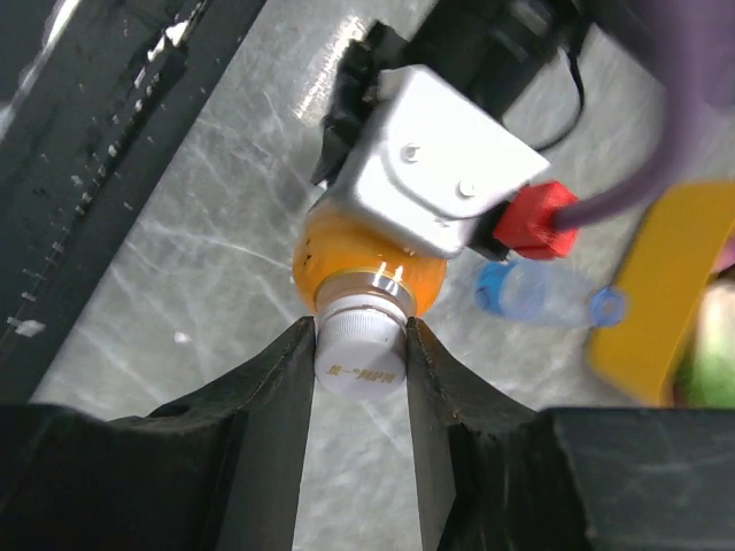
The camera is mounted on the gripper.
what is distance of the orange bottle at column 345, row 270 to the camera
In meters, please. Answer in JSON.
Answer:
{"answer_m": 0.156}
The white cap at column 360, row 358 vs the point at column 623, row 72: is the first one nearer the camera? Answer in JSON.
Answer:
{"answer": true}
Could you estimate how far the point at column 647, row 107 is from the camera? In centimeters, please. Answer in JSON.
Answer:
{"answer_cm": 56.6}
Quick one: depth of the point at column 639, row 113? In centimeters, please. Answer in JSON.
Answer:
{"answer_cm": 56.2}
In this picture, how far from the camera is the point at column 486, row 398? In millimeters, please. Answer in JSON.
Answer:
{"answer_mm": 81}
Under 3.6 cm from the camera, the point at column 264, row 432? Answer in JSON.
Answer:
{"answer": false}
